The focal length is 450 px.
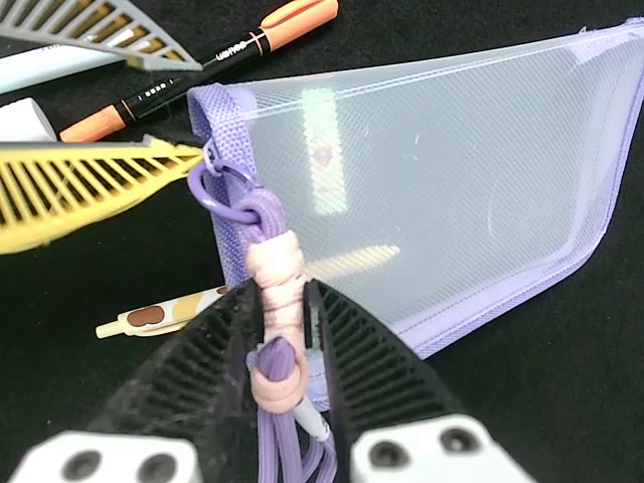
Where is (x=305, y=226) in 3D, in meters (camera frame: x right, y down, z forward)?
(-0.011, -0.007, 0.201)

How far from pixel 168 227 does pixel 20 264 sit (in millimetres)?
62

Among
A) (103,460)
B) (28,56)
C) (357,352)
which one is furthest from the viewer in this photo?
(28,56)

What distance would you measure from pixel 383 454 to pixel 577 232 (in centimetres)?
22.6

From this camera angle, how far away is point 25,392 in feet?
0.629

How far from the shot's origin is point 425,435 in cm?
7.7

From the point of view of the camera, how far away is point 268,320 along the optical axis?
13.1cm

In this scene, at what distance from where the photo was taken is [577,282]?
0.257 m

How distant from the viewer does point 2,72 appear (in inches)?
7.43

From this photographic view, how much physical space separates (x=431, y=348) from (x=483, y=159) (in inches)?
3.92

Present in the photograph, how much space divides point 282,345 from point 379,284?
0.101 m

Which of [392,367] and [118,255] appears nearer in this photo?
[392,367]

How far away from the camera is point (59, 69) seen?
0.196 m

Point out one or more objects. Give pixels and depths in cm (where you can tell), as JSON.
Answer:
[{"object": "translucent purple mesh pouch", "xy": [423, 181]}, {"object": "orange-capped marker", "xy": [232, 45], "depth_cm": 21.5}]

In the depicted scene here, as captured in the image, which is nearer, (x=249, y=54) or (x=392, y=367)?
(x=392, y=367)

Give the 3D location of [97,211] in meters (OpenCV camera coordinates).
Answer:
(-0.064, -0.008, 0.125)

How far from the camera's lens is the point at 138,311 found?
20.4 cm

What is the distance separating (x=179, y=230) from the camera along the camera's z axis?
207 mm
